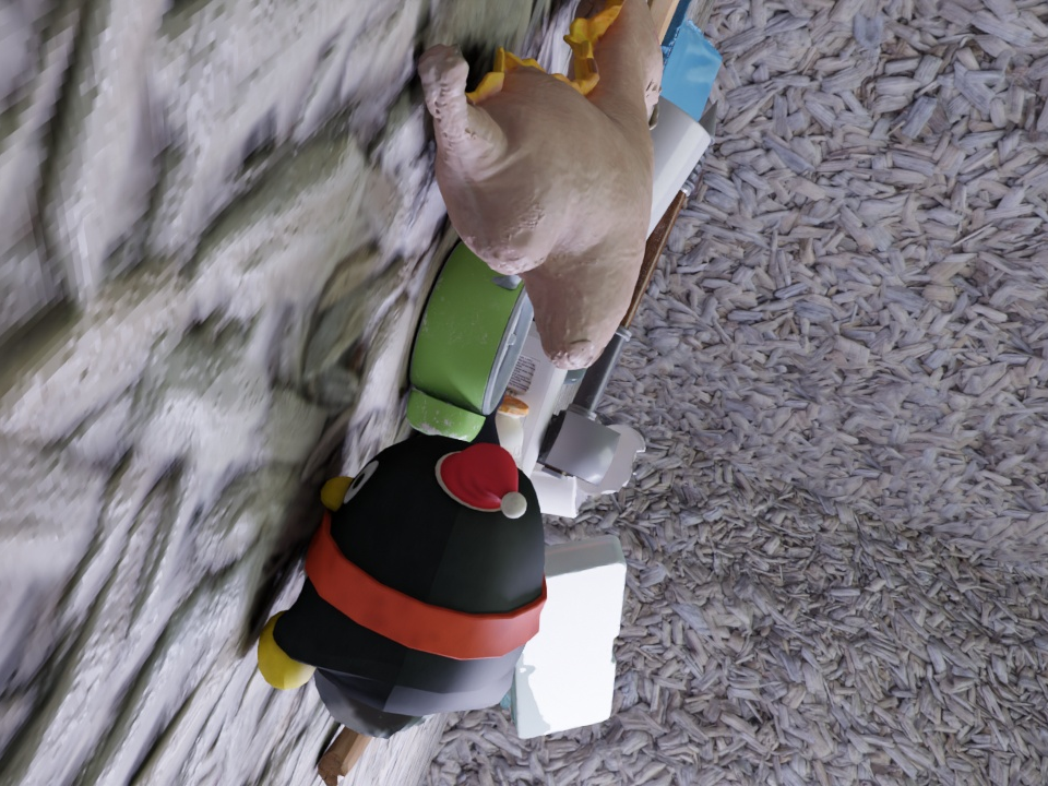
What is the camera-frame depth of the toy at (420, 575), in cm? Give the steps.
Edge pixels: (261, 635), (537, 633)
Physical size across the line of sight ≈ 10.8 cm
Apparent size = √((537 - 261)² + (635 - 633)²) = 276 px
Focal length ≈ 1000 px
Depth = focal length × physical size / apparent size = 1000 × 10.8 / 276 = 39.1 cm
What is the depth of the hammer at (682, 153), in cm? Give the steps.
Edge pixels: (673, 103), (578, 485)
Physical size across the line of sight ≈ 30.7 cm
Apparent size = √((673 - 578)² + (485 - 103)²) = 394 px
Depth = focal length × physical size / apparent size = 1000 × 30.7 / 394 = 77.9 cm
